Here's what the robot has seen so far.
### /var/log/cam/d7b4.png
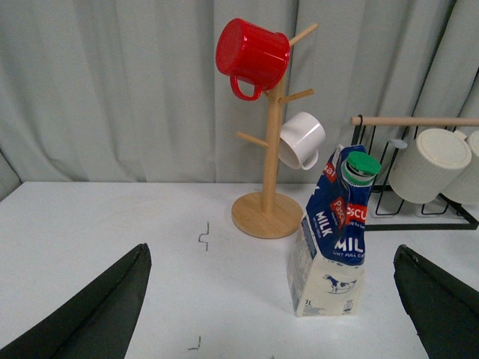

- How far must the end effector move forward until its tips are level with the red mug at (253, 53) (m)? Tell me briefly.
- Roughly 0.299 metres.
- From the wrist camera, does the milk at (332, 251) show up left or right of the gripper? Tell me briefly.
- Right!
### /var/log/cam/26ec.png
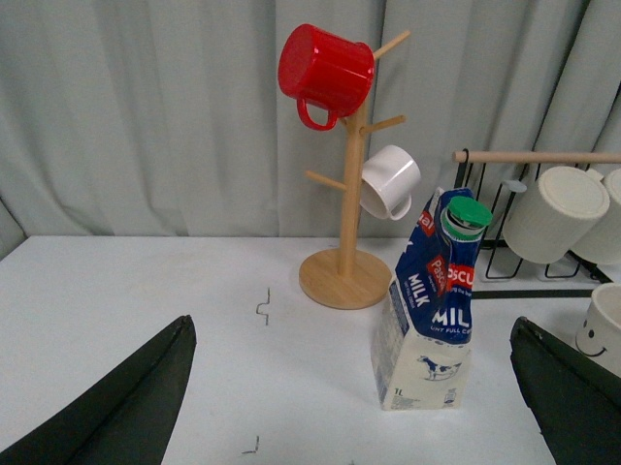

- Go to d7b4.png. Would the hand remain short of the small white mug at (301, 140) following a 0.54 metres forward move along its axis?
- Nope.
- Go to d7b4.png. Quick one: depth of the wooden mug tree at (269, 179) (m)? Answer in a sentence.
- The wooden mug tree at (269, 179) sits about 0.487 metres away.
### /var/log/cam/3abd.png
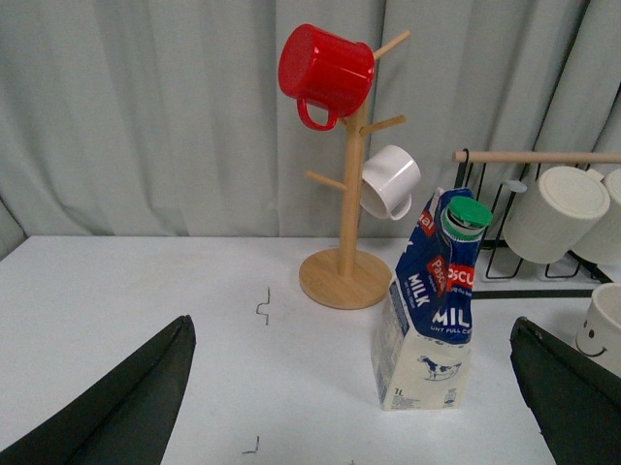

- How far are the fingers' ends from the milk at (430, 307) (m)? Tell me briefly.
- About 0.225 metres.
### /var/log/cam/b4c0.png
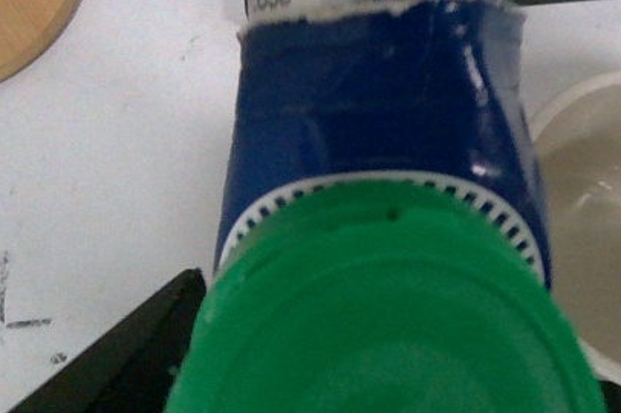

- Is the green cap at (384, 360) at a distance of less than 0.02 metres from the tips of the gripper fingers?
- Nope.
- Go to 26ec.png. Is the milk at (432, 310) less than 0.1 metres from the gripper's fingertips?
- Nope.
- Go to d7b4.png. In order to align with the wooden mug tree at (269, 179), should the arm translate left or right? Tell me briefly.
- The wooden mug tree at (269, 179)? right.
